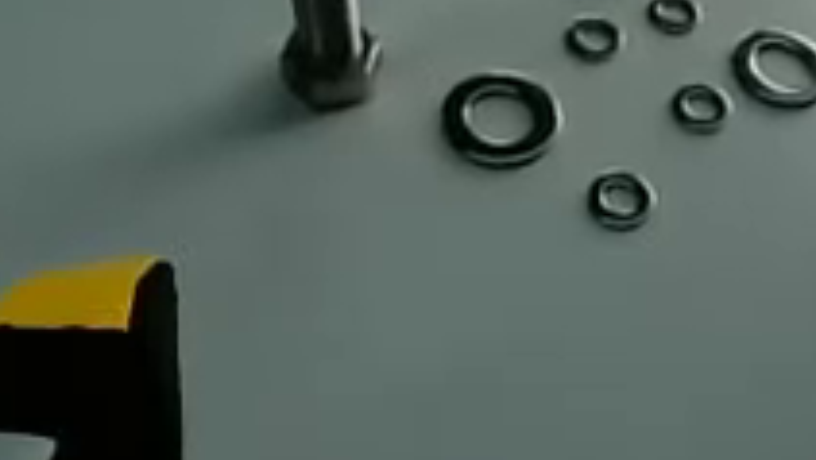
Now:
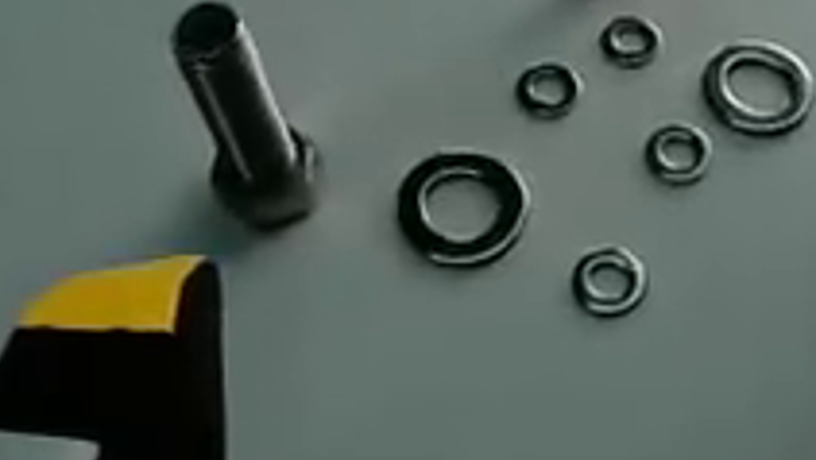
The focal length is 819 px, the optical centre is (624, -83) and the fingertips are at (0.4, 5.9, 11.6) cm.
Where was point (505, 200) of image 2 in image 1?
[540, 118]
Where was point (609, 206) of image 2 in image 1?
[632, 139]
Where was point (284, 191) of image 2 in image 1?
[344, 77]
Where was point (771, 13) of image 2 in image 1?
[803, 11]
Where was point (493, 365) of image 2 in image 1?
[509, 261]
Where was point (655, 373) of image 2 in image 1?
[656, 292]
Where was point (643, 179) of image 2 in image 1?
[667, 123]
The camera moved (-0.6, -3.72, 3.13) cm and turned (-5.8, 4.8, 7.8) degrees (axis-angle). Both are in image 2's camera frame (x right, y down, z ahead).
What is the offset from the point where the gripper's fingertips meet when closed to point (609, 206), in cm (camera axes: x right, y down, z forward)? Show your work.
Match in image 1: (632, 139)
Lens distortion: small
With the camera's turn undone = (632, 139) rotated by (5.8, -4.8, -7.8) degrees = (588, 54)
Disparity in y = 54 - 206 = -152 px
Pixels from centre = 54 - (-83) = 137 px
Depth = (focal length · move down - pixels from centre · move ahead) / disparity = (819 · (-3.72) - 137 · 3.13) / (-152) = (-3046.68 - 428.81) / (-152) = -3475.49 / (-152) = 22.9 cm
Right of the camera ≈ -0.5 cm
Down from the camera ≈ 8.5 cm
Offset = (right, down, depth) - fingertips = (-0.5, 8.5, 22.9) - (0.4, 5.9, 11.6) = (-0.9, 2.6, 11.3) cm
Would the fingertips close on that exact spot? no
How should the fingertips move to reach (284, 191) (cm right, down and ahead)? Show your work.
Match in image 1: (344, 77)
Lens distortion: too large to triangulate
Depth by eye ≈ 19.8 cm
Right of the camera ≈ -9.2 cm
Down from the camera ≈ 7.4 cm
Offset = (right, down, depth) - fingertips = (-9.2, 7.4, 19.8) - (0.4, 5.9, 11.6) = (-9.6, 1.5, 8.2) cm
Would the fingertips close on that exact spot? no
